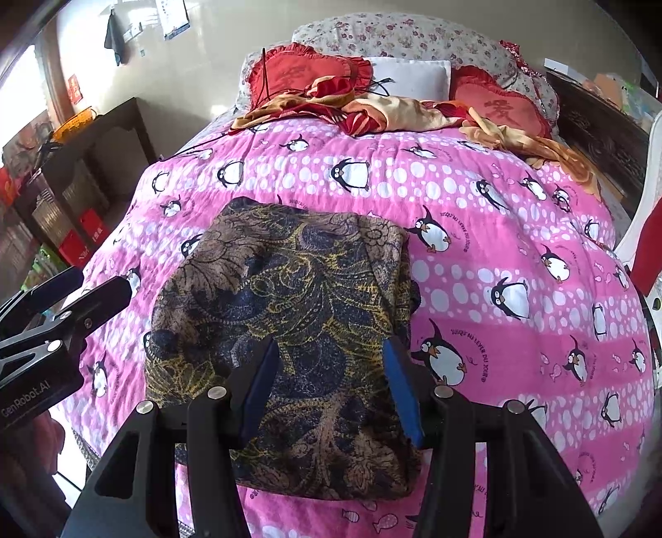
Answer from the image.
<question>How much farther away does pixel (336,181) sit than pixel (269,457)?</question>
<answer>My estimate is 17.9 cm.</answer>
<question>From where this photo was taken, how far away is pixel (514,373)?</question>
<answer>Somewhere near 17.5 cm.</answer>
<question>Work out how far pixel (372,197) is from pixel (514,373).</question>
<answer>My estimate is 25.0 cm.</answer>
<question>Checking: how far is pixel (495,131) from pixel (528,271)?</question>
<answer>Around 31.2 cm.</answer>
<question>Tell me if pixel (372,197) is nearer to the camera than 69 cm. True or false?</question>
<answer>true</answer>
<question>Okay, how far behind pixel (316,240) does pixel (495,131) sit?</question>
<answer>Something like 13.5 cm.</answer>
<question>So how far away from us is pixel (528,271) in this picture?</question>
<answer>About 22.4 cm from the camera.</answer>
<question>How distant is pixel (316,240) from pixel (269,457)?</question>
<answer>~17.3 cm</answer>
